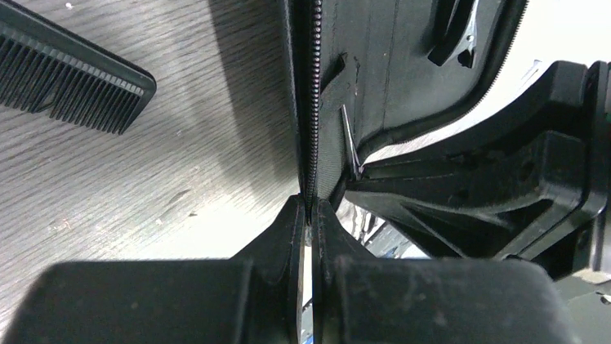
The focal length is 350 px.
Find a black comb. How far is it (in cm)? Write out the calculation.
Pixel: (38, 70)
Edges: (21, 109), (63, 28)
Apparent size = √((63 − 21)² + (109 − 28)²) = 91 px
Real size ≈ 2.2 cm
Depth = focal length × real size ÷ apparent size = 350 × 2.2 ÷ 91 = 8.5 cm
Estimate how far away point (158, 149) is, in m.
0.119
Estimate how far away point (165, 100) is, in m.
0.113
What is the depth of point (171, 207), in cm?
13.5
